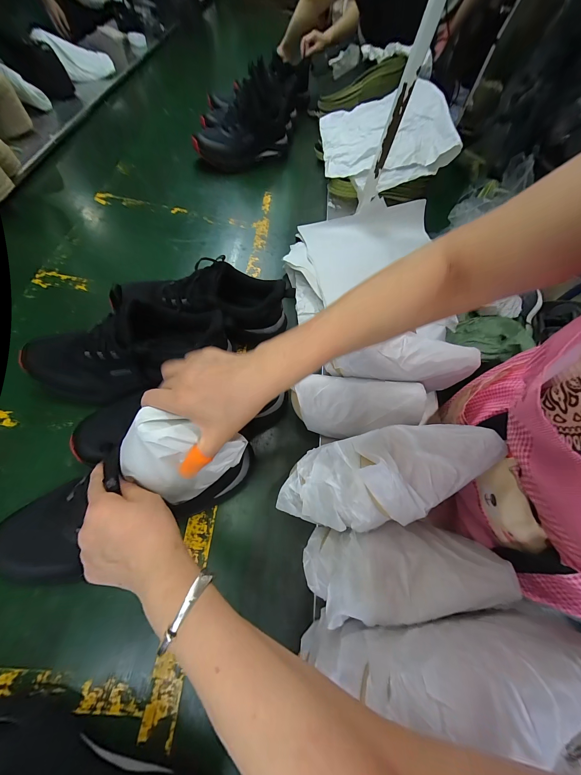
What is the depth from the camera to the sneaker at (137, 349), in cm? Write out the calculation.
Opposite edges: (53, 395), (218, 311)
True size across the line of sight ≈ 29.8 cm
Size in pixels = √((218 - 53)² + (395 - 311)²) = 185 px
Focal length ≈ 260 px
Distance = focal length × true size / size in pixels = 260 × 29.8 / 185 = 41.9 cm
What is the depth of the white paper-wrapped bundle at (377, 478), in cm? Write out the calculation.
Opposite edges: (276, 499), (503, 457)
True size across the line of sight ≈ 27.6 cm
Size in pixels = √((503 - 276)² + (499 - 457)²) = 231 px
Distance = focal length × true size / size in pixels = 260 × 27.6 / 231 = 31.1 cm
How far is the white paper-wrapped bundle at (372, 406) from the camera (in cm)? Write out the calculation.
Opposite edges: (290, 394), (436, 406)
True size across the line of sight ≈ 25.4 cm
Size in pixels = √((436 - 290)² + (406 - 394)²) = 146 px
Distance = focal length × true size / size in pixels = 260 × 25.4 / 146 = 45.2 cm
